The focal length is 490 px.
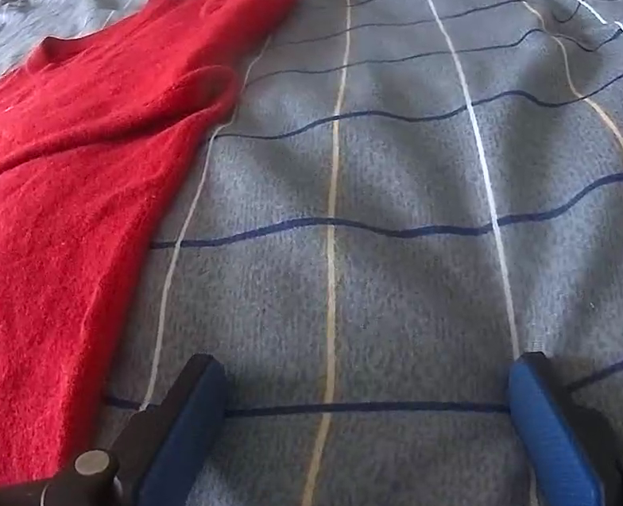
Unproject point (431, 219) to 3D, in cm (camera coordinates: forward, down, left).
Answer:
(12.7, -0.9, -3.2)

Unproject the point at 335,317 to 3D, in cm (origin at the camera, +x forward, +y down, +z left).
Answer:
(11.0, 1.5, -0.5)

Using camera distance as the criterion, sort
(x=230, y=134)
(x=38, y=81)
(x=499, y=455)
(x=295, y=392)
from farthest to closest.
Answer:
(x=38, y=81)
(x=230, y=134)
(x=295, y=392)
(x=499, y=455)

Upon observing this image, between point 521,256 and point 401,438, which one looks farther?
point 521,256

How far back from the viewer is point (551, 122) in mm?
143

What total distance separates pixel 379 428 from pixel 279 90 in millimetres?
149

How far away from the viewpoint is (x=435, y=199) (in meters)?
0.132

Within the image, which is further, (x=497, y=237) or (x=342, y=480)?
(x=497, y=237)

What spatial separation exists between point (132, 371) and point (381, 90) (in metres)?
0.133

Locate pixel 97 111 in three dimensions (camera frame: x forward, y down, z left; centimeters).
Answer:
(22.1, -6.9, 10.8)

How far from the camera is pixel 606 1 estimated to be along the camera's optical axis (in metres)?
0.205

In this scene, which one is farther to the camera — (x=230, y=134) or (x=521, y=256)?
(x=230, y=134)

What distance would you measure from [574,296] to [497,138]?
60 mm

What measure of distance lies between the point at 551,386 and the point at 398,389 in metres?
0.031

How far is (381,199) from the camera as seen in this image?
0.136 metres

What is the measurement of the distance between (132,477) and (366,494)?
0.141 ft

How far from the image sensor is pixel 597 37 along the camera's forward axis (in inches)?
7.29

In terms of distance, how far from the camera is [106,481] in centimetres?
6.9

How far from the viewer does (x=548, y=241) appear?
0.113 m

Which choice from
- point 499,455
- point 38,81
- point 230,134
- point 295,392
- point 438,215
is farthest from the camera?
point 38,81

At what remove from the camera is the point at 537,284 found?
10.6 cm

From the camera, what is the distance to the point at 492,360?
96 mm

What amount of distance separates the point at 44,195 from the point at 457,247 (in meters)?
0.156
